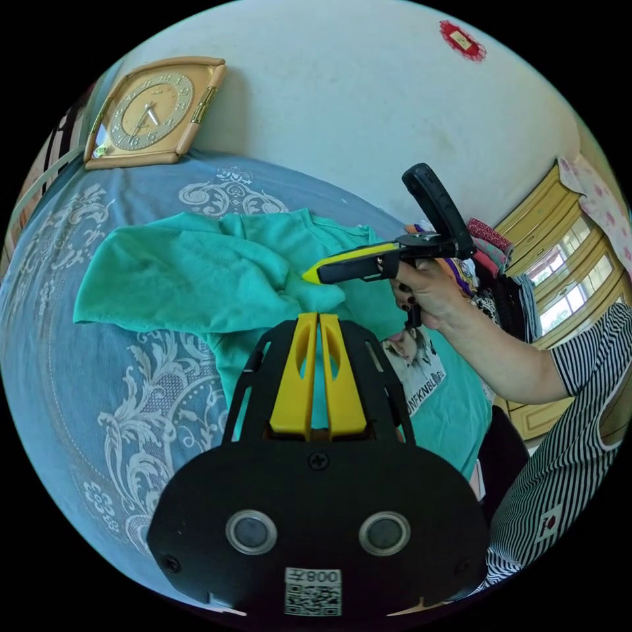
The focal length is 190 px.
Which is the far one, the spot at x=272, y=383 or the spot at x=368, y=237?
The spot at x=368, y=237

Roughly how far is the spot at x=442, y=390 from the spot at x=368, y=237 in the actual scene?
0.538 m

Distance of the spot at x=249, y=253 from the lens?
0.295 m

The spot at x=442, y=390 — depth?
0.410 m

